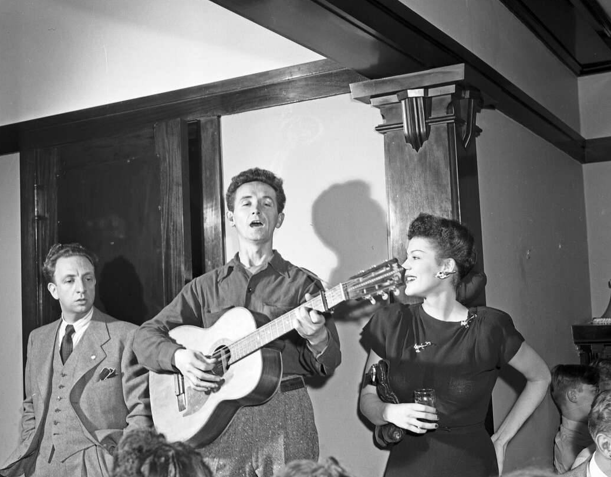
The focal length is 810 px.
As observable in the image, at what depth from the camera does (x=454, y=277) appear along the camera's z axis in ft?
8.26

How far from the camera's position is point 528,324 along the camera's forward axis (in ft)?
10.6

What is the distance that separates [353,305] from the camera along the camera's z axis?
2737 mm

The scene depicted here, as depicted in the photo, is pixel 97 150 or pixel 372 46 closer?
pixel 372 46

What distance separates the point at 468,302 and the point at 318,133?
793mm

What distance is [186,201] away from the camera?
2.97 metres

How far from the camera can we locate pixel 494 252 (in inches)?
115

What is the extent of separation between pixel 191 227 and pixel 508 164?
1258 millimetres

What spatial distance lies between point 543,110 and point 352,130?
108 centimetres

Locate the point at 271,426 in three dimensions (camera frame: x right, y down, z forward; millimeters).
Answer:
(-107, 589, 2532)

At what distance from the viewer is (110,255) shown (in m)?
3.04

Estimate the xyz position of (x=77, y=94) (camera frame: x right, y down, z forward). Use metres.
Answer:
(-0.92, -0.58, 3.21)

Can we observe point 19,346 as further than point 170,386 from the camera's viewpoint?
Yes

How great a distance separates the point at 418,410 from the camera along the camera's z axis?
2.36m

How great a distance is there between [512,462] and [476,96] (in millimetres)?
1374

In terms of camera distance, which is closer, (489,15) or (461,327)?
(461,327)

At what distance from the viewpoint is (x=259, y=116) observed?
2935 millimetres

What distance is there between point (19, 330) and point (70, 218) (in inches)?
19.5

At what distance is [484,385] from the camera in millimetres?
2468

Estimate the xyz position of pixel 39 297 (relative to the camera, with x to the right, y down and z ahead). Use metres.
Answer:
(-1.02, 0.23, 3.07)

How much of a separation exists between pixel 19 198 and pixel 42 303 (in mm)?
454
